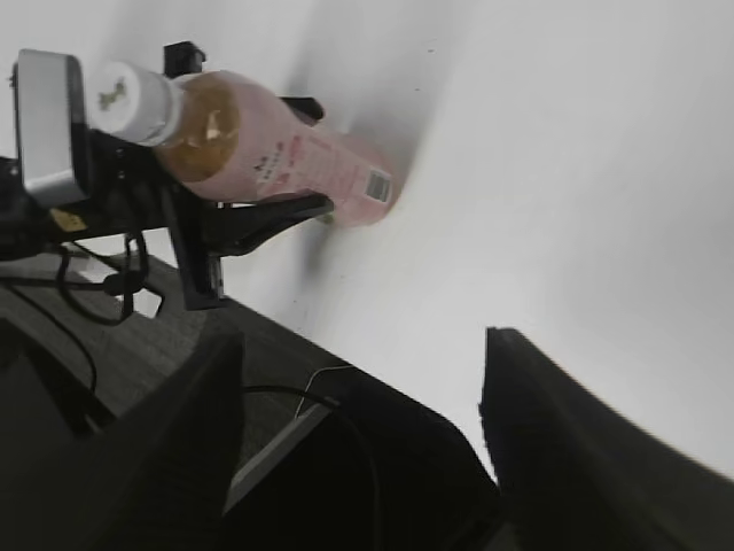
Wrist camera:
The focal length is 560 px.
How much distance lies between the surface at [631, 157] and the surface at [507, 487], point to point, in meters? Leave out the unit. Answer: 0.287
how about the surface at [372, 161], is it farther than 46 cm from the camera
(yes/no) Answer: No.
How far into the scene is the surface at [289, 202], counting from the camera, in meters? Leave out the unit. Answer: 0.273
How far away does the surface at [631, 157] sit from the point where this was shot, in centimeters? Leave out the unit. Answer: 33.9
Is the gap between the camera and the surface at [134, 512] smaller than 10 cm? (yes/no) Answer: Yes.
